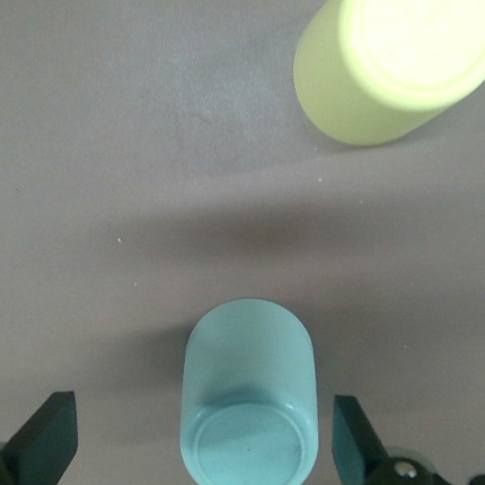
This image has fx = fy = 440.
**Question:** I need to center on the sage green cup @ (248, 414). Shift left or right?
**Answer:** Right.

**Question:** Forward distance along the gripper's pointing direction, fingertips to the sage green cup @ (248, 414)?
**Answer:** 0.6 cm.

